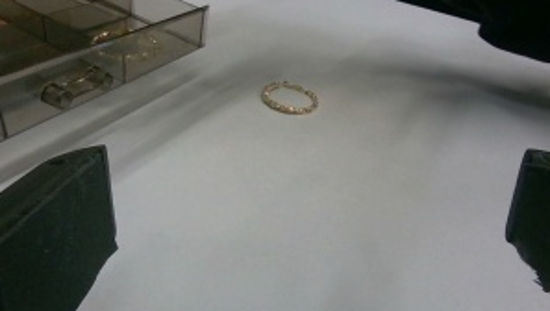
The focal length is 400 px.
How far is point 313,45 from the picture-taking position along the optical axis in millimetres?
406

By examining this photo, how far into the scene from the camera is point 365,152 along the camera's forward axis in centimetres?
27.0

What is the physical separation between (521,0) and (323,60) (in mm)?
164

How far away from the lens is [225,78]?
325 millimetres

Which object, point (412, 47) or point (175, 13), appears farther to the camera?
point (412, 47)

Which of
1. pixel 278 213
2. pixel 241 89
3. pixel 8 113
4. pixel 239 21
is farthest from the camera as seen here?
pixel 239 21

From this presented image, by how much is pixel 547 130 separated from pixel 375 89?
0.144 metres

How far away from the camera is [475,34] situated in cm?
51.1

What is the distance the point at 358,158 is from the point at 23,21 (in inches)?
8.68

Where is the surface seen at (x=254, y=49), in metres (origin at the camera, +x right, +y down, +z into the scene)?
(-0.019, -0.101, 0.380)

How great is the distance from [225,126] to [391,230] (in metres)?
0.126

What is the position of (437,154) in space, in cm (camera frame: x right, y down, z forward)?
(11.4, -0.1, 28.0)

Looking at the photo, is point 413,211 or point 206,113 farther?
point 206,113

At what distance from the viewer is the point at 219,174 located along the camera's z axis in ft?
0.757

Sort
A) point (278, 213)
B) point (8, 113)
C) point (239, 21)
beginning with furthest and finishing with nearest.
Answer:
point (239, 21), point (278, 213), point (8, 113)

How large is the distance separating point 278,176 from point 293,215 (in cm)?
3.1

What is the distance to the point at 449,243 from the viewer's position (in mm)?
215

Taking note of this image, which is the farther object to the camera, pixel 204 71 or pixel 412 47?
pixel 412 47

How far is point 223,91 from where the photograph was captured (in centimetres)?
30.8

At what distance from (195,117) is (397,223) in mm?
146

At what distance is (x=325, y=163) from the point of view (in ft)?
0.831

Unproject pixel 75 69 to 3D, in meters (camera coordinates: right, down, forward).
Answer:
(-0.098, -0.042, 0.195)

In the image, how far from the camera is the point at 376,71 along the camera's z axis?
1.242ft
